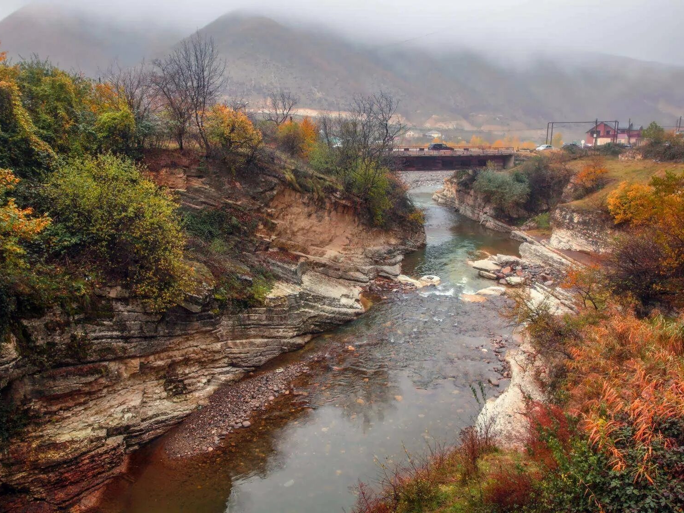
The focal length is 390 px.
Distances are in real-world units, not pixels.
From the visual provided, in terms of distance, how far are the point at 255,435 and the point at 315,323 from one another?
795 centimetres

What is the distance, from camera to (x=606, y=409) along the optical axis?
9326 mm

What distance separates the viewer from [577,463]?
816cm

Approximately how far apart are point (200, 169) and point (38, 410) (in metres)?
15.6

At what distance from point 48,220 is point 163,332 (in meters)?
5.92

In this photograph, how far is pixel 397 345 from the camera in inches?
811

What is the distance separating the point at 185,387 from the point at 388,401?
26.9 feet

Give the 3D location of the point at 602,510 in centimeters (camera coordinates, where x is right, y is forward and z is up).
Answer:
(479, 723, -468)

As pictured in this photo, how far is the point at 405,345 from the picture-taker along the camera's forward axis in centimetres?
2067

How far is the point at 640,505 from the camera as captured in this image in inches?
276

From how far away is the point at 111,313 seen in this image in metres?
13.7

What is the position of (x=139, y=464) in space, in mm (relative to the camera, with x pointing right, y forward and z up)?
(-6799, 13184, -6958)

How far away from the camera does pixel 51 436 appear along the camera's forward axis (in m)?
11.6

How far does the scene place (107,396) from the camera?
13225 mm

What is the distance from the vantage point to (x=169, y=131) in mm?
23579

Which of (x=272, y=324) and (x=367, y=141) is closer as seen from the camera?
(x=272, y=324)

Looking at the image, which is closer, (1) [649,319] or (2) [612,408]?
(2) [612,408]

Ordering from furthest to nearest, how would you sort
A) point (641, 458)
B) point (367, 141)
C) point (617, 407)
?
point (367, 141) > point (617, 407) > point (641, 458)

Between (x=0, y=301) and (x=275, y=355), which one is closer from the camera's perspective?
(x=0, y=301)

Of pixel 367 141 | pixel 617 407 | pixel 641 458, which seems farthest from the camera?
pixel 367 141

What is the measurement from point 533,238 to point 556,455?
125ft

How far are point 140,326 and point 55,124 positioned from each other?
11.8 metres

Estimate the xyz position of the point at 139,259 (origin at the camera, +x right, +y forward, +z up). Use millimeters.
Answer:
(-7618, 14771, -110)
